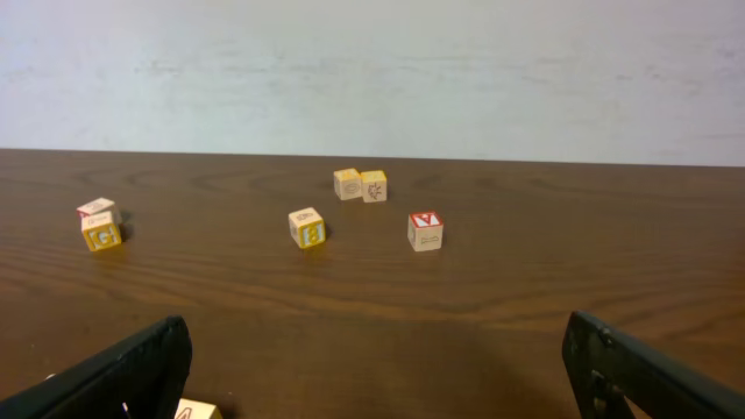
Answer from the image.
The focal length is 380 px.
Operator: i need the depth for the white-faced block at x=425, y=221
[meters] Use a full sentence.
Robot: Relative to the camera, the white-faced block at x=425, y=221 sits at a depth of 0.386 m.
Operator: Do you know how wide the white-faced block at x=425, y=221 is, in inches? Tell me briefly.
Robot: For the white-faced block at x=425, y=221, the width is 1.4 in.
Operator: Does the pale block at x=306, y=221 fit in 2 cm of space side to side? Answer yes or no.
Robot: no
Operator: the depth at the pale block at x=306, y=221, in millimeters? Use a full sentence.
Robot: The z-distance from the camera to the pale block at x=306, y=221 is 395 mm.
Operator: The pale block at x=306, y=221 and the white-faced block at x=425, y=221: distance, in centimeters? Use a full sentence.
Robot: Taking depth into account, the pale block at x=306, y=221 and the white-faced block at x=425, y=221 are 12.3 cm apart.
